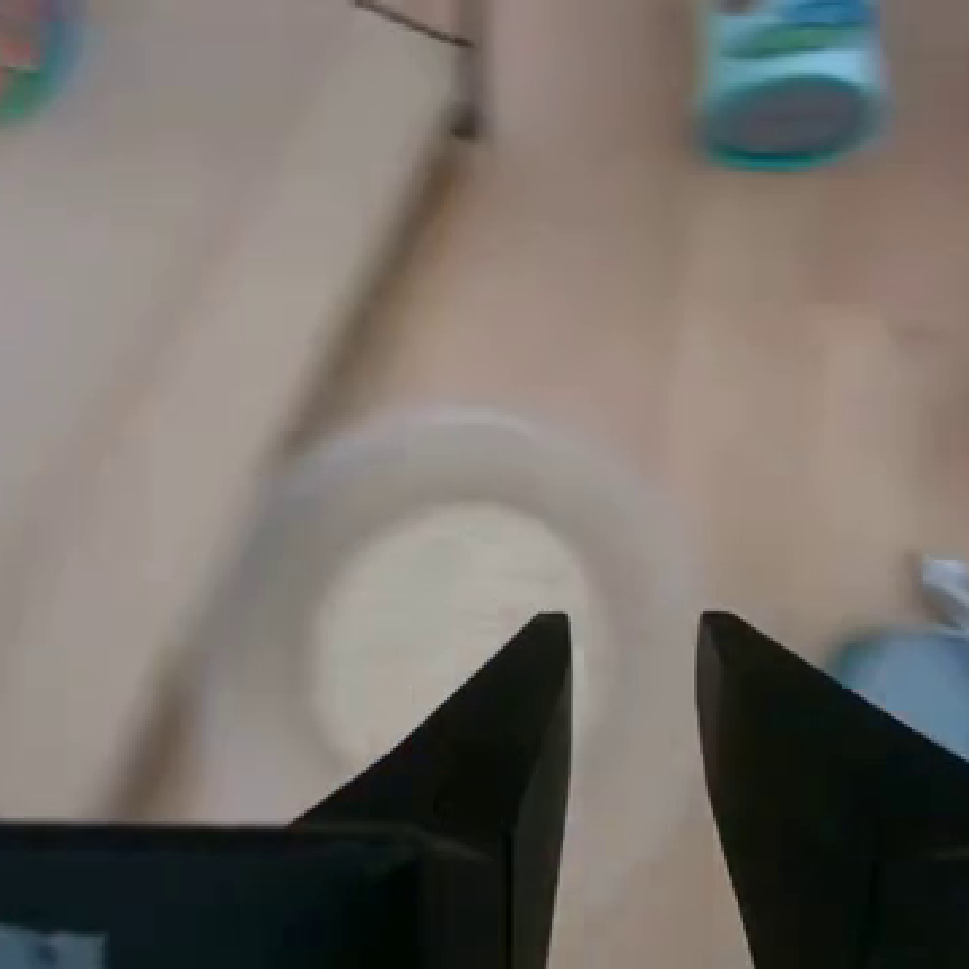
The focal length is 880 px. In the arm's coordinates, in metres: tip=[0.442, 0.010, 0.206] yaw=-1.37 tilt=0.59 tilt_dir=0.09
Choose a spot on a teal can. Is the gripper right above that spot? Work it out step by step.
Teal can: at (790, 52)
Going straight down, the gripper lands at: (541, 683)
Error right in the picture ≈ 0.077 m
Error up in the picture ≈ 0.197 m
Picture right, in the arm's axes = (cos(yaw), sin(yaw)) = (cos(-1.37), sin(-1.37)) = (0.199, -0.980)
Picture up, in the arm's axes = (-sin(yaw), cos(yaw)) = (0.980, 0.199)
Move = error right * picture right + error up * picture up = 0.077 * (0.199, -0.980) + 0.197 * (0.980, 0.199) = (0.208, -0.036) m
Target = tip + move = (0.442, 0.010) + (0.208, -0.036) = (0.650, -0.026) m
Length of the move = sqrt(0.208^2 + (-0.036)^2) = 0.211 m
Lined up (within 0.02 m)? 0.211 >= 0.02, so no
